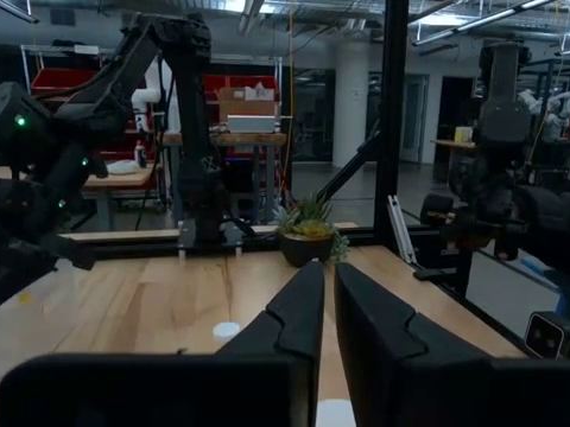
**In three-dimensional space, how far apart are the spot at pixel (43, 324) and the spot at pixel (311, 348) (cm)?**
Approximately 48.2cm

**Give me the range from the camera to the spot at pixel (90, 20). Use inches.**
Approximately 183.4in

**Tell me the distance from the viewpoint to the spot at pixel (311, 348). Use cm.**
Approximately 6.2cm

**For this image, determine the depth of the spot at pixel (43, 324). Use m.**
Approximately 0.442m

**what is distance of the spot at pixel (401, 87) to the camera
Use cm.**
Approximately 76.3cm

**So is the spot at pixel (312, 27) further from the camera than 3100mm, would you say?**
Yes

